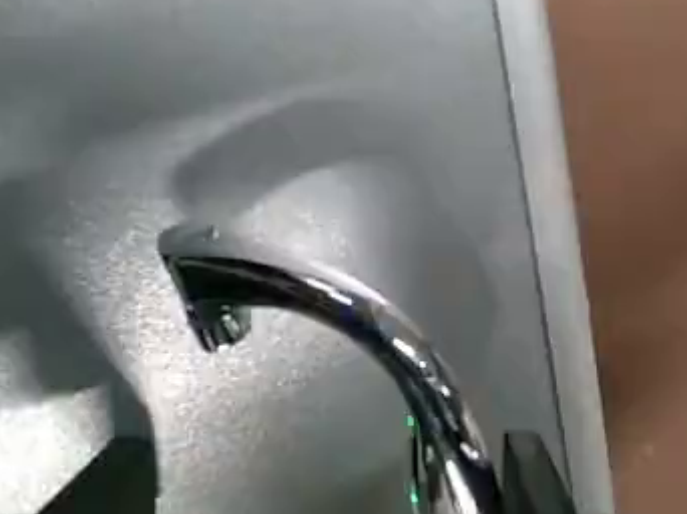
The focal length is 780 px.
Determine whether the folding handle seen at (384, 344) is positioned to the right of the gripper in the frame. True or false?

true

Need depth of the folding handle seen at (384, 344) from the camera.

about 5.4 in

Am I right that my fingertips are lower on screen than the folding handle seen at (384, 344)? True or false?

true

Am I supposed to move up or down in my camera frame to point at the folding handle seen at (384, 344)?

up

